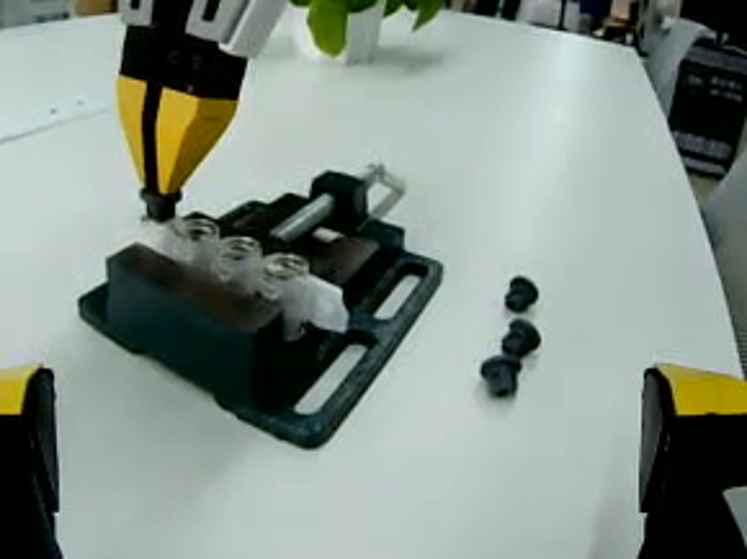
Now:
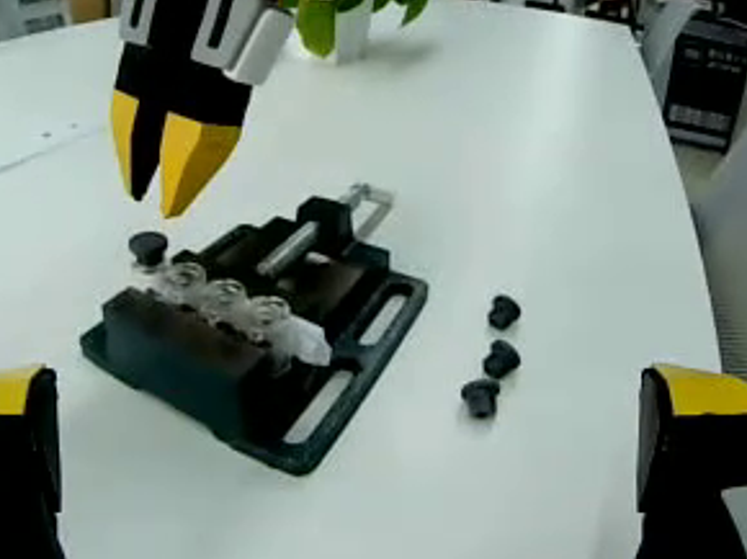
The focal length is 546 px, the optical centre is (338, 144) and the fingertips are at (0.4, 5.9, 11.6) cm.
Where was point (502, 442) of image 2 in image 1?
[519, 420]
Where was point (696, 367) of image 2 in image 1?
[699, 366]
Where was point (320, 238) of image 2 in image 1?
[335, 212]
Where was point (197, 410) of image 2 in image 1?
[202, 377]
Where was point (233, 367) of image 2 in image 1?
[245, 323]
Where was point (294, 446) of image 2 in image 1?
[305, 417]
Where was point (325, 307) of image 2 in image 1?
[342, 275]
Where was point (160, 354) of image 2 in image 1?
[167, 312]
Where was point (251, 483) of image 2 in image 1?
[258, 451]
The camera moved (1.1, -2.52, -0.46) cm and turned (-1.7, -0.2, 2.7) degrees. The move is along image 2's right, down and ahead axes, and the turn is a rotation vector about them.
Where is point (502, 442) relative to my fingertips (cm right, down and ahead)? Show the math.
In image 1: (519, 420)
Lens distortion: too large to triangulate
Depth ≈ 20.9 cm
Right of the camera ≈ 7.3 cm
Down from the camera ≈ 13.3 cm
From the fingertips = (right, down, depth) - fingertips = (7.3, 13.3, 20.9) - (0.4, 5.9, 11.6) = (6.9, 7.4, 9.3) cm
Between the fingers? no
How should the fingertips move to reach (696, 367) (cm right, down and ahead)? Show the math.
In image 1: (699, 366)
Lens distortion: too large to triangulate
Depth ≈ 24.3 cm
Right of the camera ≈ 20.4 cm
Down from the camera ≈ 12.7 cm
From the fingertips = (right, down, depth) - fingertips = (20.4, 12.7, 24.3) - (0.4, 5.9, 11.6) = (20.0, 6.8, 12.7) cm
Between the fingers? no
